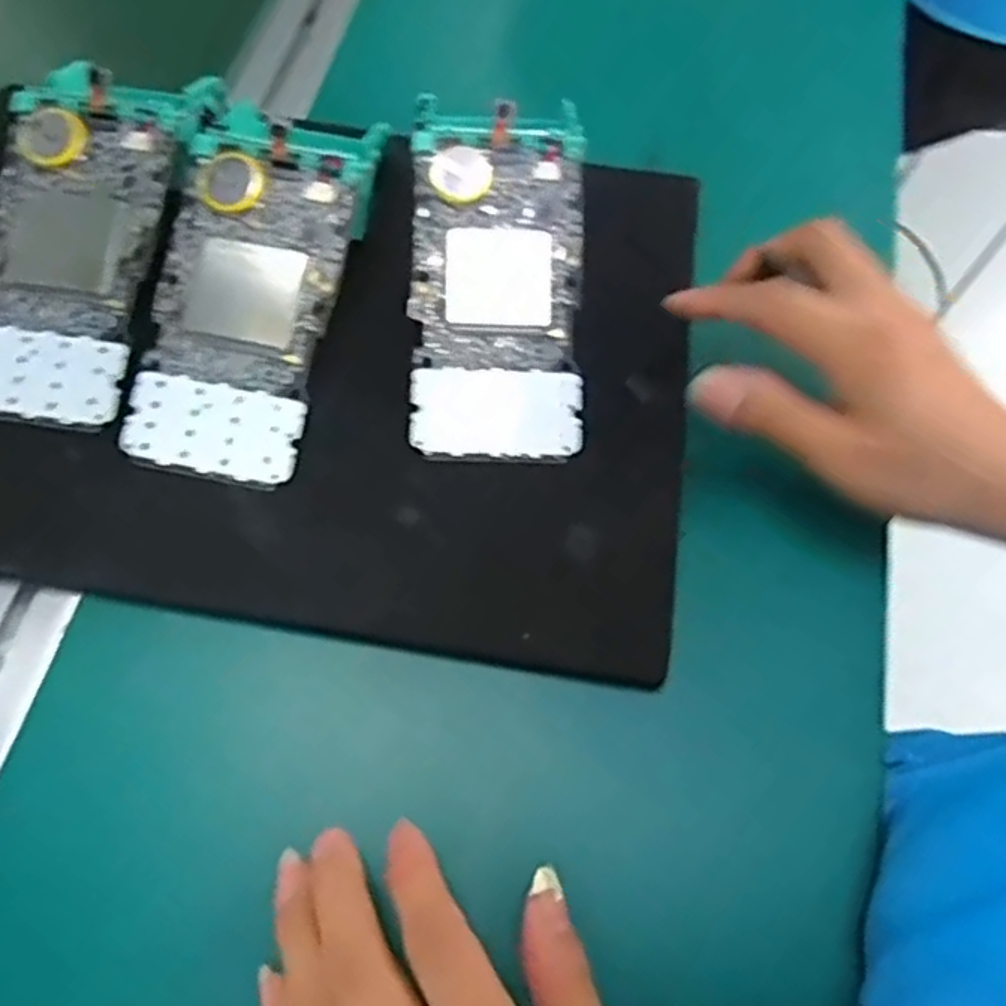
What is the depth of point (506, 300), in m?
0.349
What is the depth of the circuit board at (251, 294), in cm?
34.5
